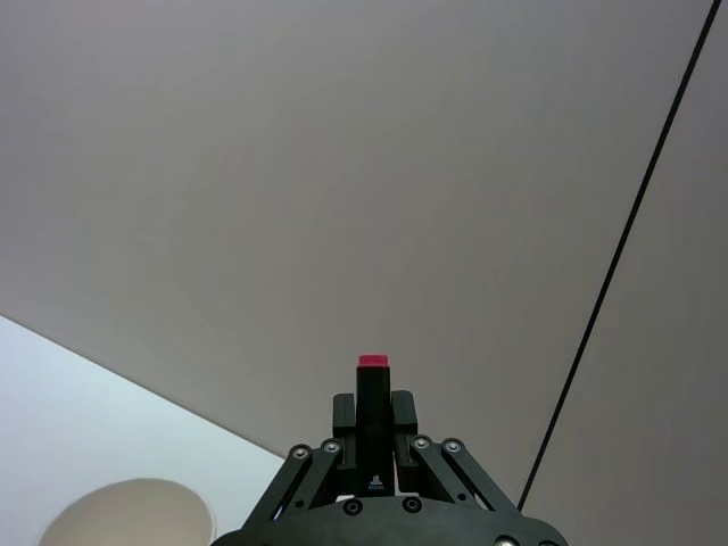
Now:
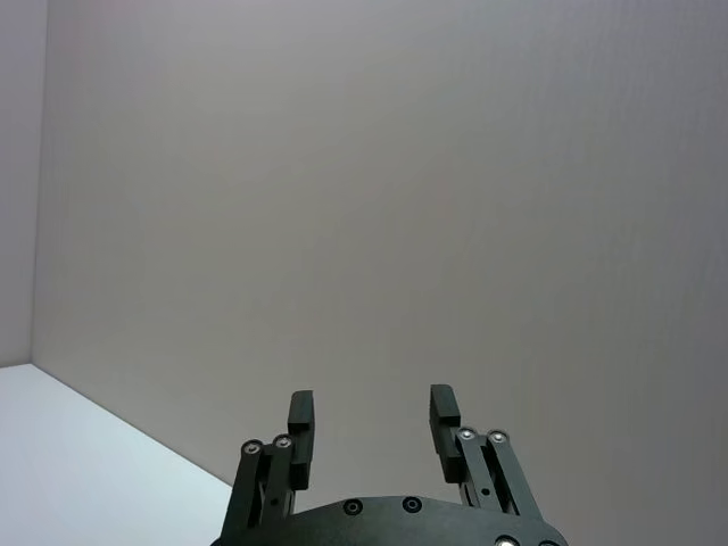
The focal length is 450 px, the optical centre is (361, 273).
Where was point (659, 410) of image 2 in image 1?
[434, 307]
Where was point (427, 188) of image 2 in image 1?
[280, 119]
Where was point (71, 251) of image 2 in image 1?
out of view
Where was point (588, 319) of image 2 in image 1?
[395, 239]
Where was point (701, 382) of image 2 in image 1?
[461, 288]
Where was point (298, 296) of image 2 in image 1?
[171, 207]
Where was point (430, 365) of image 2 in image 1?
[280, 271]
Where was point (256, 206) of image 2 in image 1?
[128, 119]
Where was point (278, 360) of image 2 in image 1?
[155, 263]
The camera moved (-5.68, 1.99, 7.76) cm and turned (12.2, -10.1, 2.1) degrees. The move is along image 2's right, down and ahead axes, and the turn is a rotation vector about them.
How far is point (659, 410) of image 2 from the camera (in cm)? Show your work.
In image 1: (434, 307)
Lens distortion: small
Without the rotation = (434, 307) rotated by (-12.2, 10.1, -2.1) degrees = (527, 406)
Shift in x = 527 - 659 = -132 px
Pixels from centre = 527 - 361 = 166 px
Depth = (focal length * move right - pixels from centre * move ahead) / shift = (450 * (-5.68) - 166 * 7.76) / (-132) = (-2556 - 1288.16) / (-132) = -3844.16 / (-132) = 29.1 cm
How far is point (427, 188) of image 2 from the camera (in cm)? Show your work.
In image 1: (280, 119)
Lens distortion: small
Without the rotation = (280, 119) rotated by (-12.2, 10.1, -2.1) degrees = (359, 223)
Shift in x = 359 - 427 = -68 px
Pixels from centre = 359 - 361 = -2 px
Depth = (focal length * move right - pixels from centre * move ahead) / shift = (450 * (-5.68) - (-2) * 7.76) / (-68) = (-2556 - (-15.52)) / (-68) = -2540.48 / (-68) = 37.4 cm
